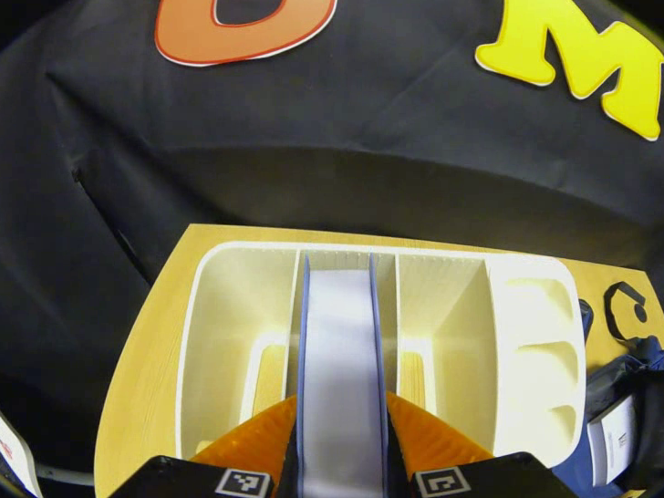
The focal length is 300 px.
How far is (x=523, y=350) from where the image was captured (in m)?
0.185

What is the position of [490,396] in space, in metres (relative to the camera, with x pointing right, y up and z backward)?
(0.126, -0.130, -0.175)

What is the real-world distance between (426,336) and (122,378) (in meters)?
0.431

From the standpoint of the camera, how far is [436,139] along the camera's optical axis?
1.137ft

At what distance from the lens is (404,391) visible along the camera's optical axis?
1.002 ft

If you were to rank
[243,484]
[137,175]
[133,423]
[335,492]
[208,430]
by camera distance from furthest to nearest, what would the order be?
[137,175] > [133,423] > [208,430] > [335,492] > [243,484]

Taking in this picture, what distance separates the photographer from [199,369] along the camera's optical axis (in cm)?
19.2

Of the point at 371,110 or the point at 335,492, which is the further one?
the point at 371,110

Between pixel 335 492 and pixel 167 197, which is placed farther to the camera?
pixel 167 197

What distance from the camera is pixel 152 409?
0.265m

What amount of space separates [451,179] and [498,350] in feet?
0.946

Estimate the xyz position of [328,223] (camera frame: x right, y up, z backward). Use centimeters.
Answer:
(-0.5, 4.8, -47.9)

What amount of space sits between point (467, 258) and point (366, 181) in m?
0.230

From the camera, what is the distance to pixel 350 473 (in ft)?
0.258

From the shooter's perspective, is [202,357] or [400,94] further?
[400,94]

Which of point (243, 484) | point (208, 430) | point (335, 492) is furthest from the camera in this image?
point (208, 430)

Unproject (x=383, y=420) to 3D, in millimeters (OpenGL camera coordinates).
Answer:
(21, -82, -100)

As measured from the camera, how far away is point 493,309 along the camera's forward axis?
204 millimetres

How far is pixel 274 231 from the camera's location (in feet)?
1.598

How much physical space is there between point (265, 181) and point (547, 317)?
0.414m

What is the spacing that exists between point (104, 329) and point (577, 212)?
108.3 cm

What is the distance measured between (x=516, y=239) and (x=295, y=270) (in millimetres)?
425

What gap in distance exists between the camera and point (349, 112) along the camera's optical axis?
33.6 centimetres
